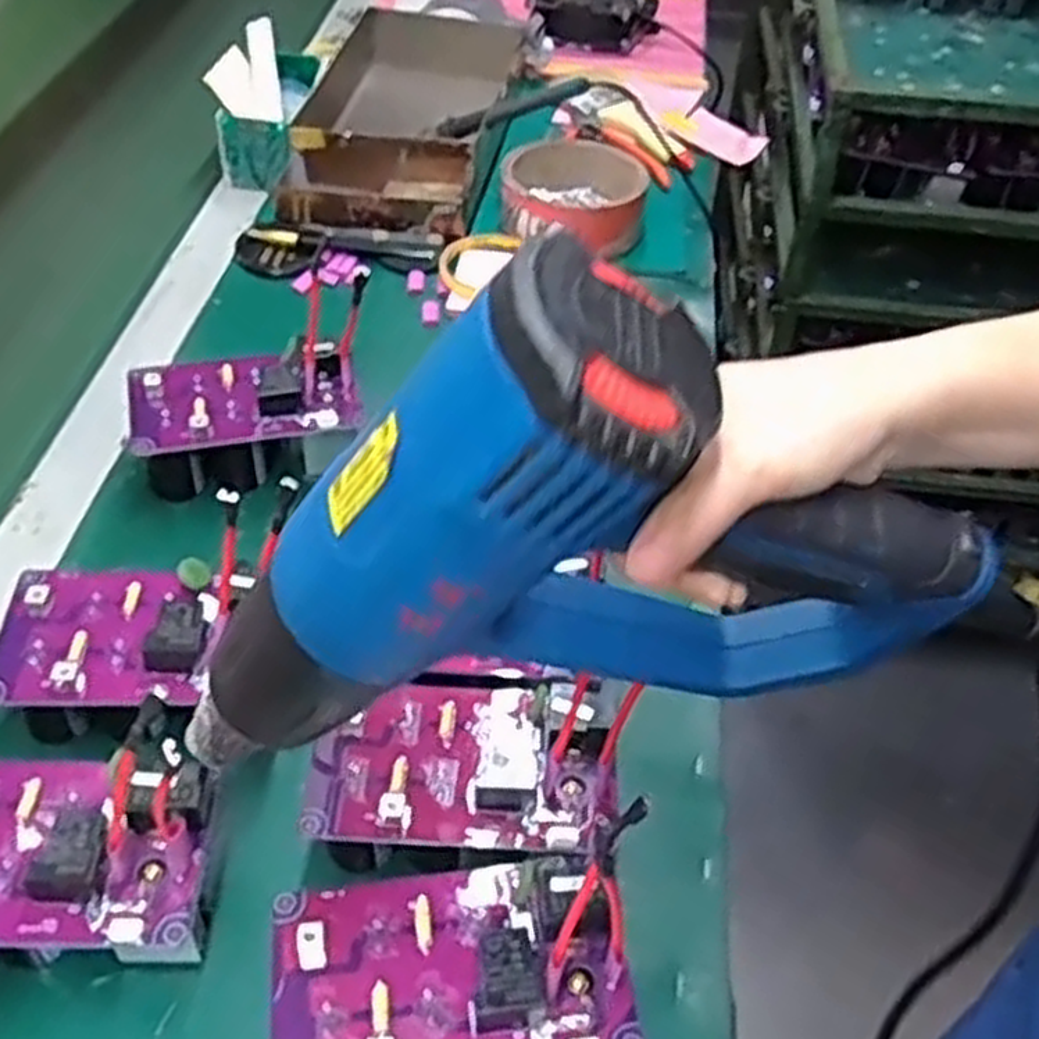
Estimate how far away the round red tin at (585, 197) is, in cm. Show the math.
Edge pixels: (501, 184), (651, 184)
Real size ≈ 12.9 cm
Size in pixels = 651 − 501 = 150 px
Focal length ≈ 1090 px
Depth = focal length × real size ÷ size in pixels = 1090 × 12.9 ÷ 150 = 93.7 cm
